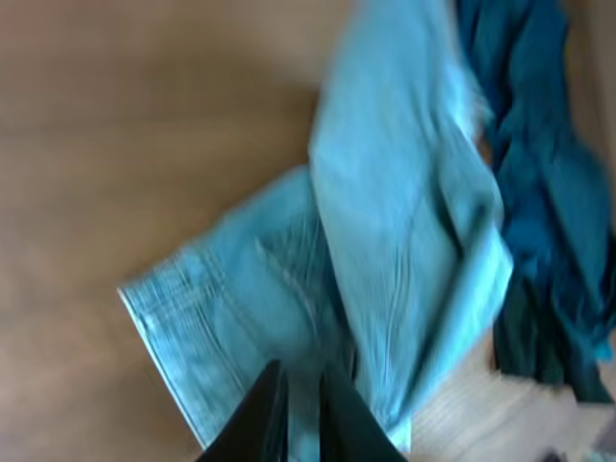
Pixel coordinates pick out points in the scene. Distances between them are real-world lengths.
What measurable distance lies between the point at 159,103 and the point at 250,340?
0.183 m

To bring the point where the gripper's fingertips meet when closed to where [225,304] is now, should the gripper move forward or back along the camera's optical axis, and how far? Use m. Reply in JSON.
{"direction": "forward", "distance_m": 0.209}

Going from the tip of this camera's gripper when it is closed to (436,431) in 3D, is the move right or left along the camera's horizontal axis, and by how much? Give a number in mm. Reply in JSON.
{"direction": "right", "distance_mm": 137}

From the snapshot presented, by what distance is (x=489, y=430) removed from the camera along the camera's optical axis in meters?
0.489

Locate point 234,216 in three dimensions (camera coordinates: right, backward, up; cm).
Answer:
(-5.6, -31.7, 1.1)

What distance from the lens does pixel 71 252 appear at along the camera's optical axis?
0.255m

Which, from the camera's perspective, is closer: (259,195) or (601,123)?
(259,195)

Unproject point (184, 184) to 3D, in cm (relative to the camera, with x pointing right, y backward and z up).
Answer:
(-8.9, -29.8, 3.3)

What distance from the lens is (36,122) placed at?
0.249 m

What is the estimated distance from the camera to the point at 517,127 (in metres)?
0.494

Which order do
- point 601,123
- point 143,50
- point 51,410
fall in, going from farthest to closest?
point 601,123 → point 143,50 → point 51,410

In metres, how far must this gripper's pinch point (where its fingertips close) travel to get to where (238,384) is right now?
0.228

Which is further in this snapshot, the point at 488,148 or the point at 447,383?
the point at 488,148

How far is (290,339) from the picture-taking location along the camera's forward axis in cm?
32.4

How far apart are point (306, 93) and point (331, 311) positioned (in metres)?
0.190

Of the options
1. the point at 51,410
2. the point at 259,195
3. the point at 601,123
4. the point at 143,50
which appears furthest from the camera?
the point at 601,123

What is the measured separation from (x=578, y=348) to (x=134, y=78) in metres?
0.598

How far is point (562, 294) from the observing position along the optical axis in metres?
0.526

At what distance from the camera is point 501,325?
20.09 inches

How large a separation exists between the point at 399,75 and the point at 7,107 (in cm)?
24.6

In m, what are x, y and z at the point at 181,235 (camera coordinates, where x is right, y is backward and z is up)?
(-0.090, -0.295, -0.003)

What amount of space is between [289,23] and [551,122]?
37.2 centimetres

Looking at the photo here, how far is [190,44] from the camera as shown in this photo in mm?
308

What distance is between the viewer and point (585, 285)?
0.521 m

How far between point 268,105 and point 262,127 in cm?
2.0

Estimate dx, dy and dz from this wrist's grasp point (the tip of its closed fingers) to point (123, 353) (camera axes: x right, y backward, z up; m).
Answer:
(-0.118, -0.173, -0.045)
